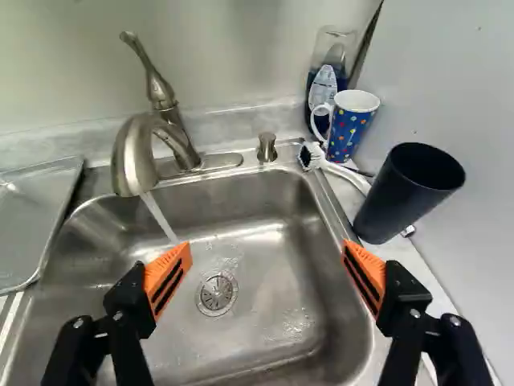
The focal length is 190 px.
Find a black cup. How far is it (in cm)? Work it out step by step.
Pixel: (405, 189)
Endpoints: (382, 166), (422, 217)
Apparent span = sqrt((422 - 382)^2 + (217 - 166)^2) = 65 px
Real span: about 8.7 cm
Distance from the camera = focal length * real span / apparent span = 190 * 8.7 / 65 = 25.4 cm
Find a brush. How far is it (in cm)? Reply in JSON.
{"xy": [307, 154], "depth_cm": 44.0}
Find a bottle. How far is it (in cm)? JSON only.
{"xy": [331, 60], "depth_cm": 39.2}
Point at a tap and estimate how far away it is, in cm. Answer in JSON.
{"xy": [135, 161], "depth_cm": 21.5}
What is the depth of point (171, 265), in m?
0.143
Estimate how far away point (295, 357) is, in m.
0.414
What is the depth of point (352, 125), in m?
0.386
